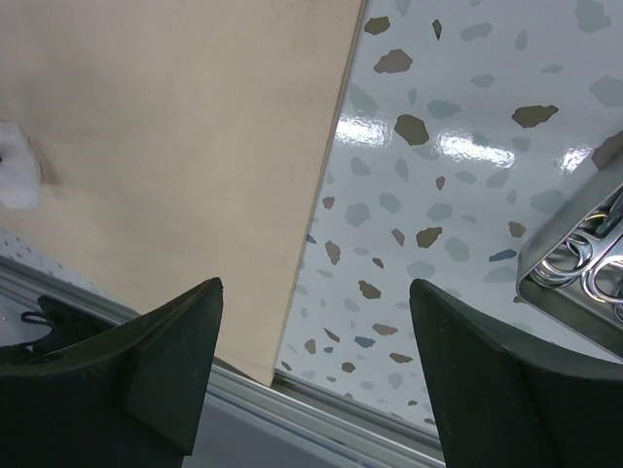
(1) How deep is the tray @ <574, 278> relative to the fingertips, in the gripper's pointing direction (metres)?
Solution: 0.039 m.
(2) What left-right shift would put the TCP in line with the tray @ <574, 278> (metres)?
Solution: Right 0.146 m.
